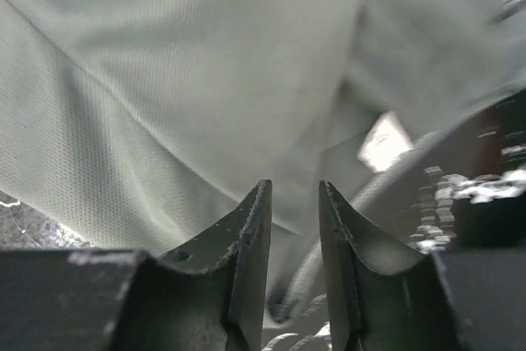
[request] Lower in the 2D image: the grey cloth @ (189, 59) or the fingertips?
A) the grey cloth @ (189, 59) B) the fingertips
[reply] B
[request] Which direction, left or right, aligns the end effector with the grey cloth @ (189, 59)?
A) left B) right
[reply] A
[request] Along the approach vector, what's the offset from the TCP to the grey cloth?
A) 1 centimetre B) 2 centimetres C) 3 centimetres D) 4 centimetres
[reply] D
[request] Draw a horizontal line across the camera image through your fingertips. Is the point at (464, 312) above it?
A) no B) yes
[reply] A
